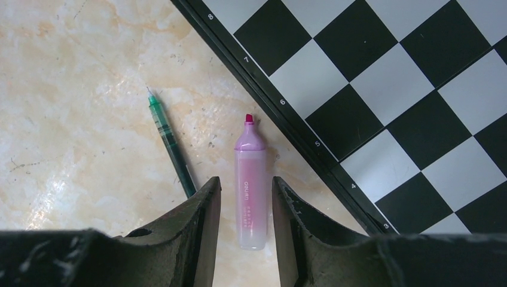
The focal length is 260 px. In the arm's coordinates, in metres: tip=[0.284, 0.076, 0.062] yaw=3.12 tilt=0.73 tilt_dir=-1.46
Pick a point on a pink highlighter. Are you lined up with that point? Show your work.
Pink highlighter: pixel (250, 146)
Going straight down, the gripper lands at: (253, 166)
Offset right in the picture ≈ -0.002 m
Offset up in the picture ≈ 0.014 m
Picture right, in the arm's axes = (cos(yaw), sin(yaw)) = (cos(3.12), sin(3.12)) = (-1.000, 0.022)
Picture up, in the arm's axes = (-sin(yaw), cos(yaw)) = (-0.022, -1.000)
Move = offset right * picture right + offset up * picture up = -0.002 * (-1.000, 0.022) + 0.014 * (-0.022, -1.000) = (0.002, -0.014) m
Target = tip + move = (0.284, 0.076) + (0.002, -0.014) = (0.286, 0.062) m
Distance to move = sqrt(0.002^2 + (-0.014)^2) = 0.014 m
Lined up (within 0.02 m)? 0.014 < 0.02, so yes
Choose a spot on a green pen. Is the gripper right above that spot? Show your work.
Green pen: pixel (155, 107)
Going straight down, the gripper lands at: (253, 166)
Offset right in the picture ≈ -0.075 m
Offset up in the picture ≈ 0.041 m
Picture right, in the arm's axes = (cos(yaw), sin(yaw)) = (cos(3.12), sin(3.12)) = (-1.000, 0.022)
Picture up, in the arm's axes = (-sin(yaw), cos(yaw)) = (-0.022, -1.000)
Move = offset right * picture right + offset up * picture up = -0.075 * (-1.000, 0.022) + 0.041 * (-0.022, -1.000) = (0.074, -0.043) m
Target = tip + move = (0.284, 0.076) + (0.074, -0.043) = (0.358, 0.033) m
Distance to move = sqrt(0.074^2 + (-0.043)^2) = 0.086 m
Lined up (within 0.02 m)? 0.086 >= 0.02, so no
